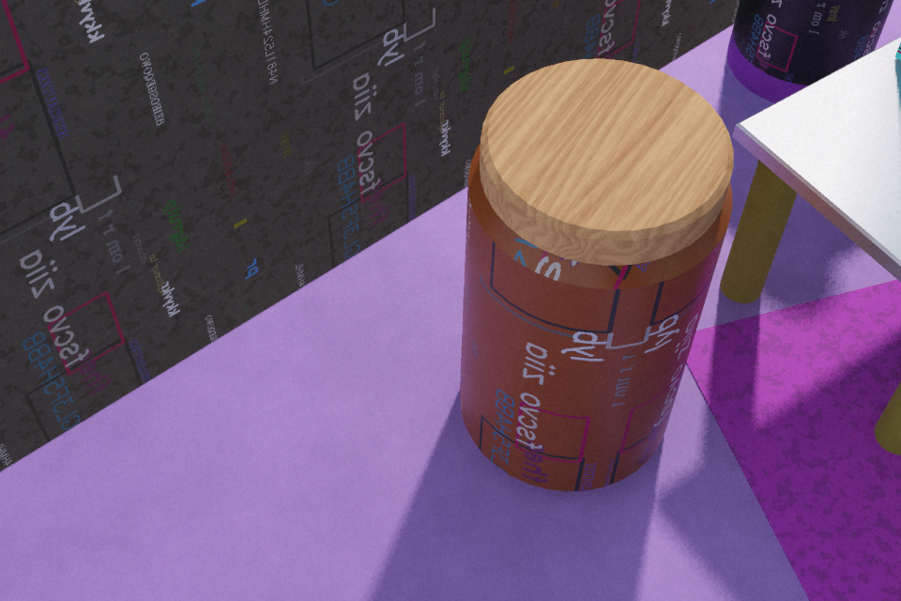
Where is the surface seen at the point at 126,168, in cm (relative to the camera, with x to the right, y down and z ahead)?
(-18.2, -7.4, 66.9)

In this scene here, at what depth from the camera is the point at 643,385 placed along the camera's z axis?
0.397 m

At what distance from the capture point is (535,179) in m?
0.347

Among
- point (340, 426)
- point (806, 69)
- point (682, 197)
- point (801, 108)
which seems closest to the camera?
point (682, 197)

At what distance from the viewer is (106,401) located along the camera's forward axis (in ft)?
2.602

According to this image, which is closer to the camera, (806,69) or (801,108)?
(801,108)

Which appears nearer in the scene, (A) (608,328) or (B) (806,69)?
(A) (608,328)

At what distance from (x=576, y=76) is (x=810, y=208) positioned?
0.211m

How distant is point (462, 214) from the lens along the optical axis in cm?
53.7

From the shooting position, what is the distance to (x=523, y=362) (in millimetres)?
390

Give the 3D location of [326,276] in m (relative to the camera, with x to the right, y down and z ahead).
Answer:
(-0.054, -0.010, 0.515)

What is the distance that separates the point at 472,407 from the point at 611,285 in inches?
4.38

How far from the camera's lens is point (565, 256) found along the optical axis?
346 millimetres

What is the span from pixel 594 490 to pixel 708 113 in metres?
0.159

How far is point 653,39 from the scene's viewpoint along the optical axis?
969 millimetres

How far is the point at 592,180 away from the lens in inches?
13.67

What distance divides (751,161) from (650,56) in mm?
446

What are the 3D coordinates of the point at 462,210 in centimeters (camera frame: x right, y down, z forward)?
(0.5, -4.0, 53.9)

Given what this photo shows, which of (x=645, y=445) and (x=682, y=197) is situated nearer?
(x=682, y=197)

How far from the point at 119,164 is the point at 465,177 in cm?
31.8

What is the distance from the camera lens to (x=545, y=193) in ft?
1.128

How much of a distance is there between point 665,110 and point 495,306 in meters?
0.081

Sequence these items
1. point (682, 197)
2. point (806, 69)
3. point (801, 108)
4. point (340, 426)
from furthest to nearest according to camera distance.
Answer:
point (806, 69), point (340, 426), point (801, 108), point (682, 197)
